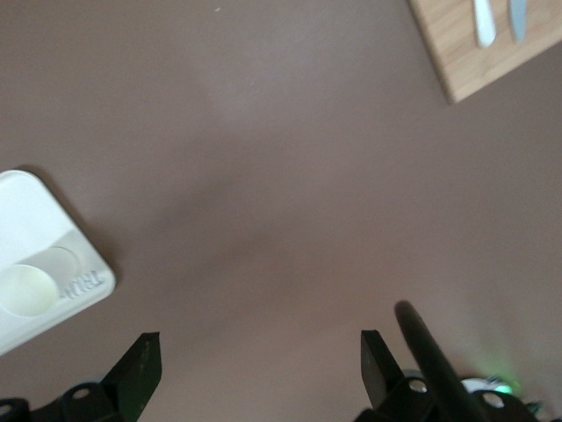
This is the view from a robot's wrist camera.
(1) From the wrist camera, does the white cup located at <32, 283> show up left or right of the gripper?
Solution: Left
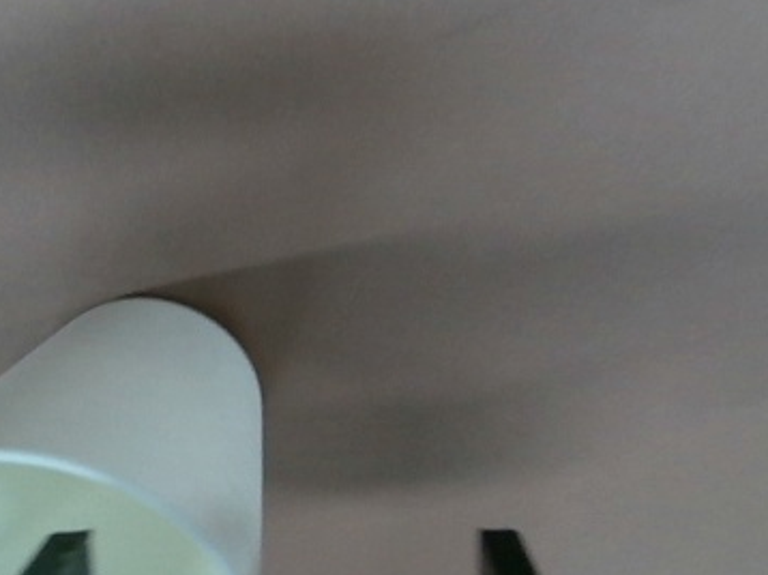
(2) From the wrist camera, does the white cup located at <123, 434> show up left or right of the gripper?
Solution: Left
